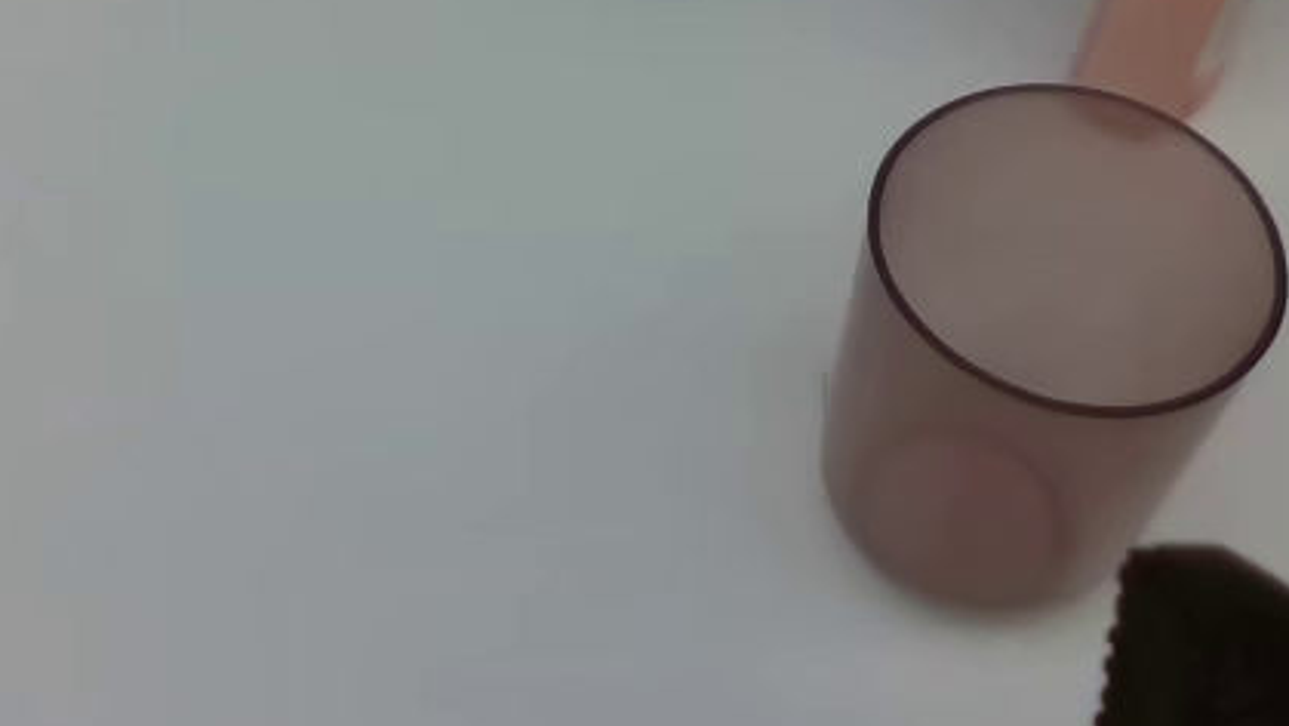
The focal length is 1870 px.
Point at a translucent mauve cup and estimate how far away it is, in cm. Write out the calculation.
Position in the image: (1069, 287)
Edge pixels: (999, 603), (1112, 96)
Span in pixels = sqrt((1112 - 999)^2 + (603 - 96)^2) = 519 px
True span ≈ 10.3 cm
Depth = focal length * true span / span in pixels = 1870 * 10.3 / 519 = 37.1 cm
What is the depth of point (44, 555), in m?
0.398
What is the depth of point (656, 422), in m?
0.413
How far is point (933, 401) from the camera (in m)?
0.327
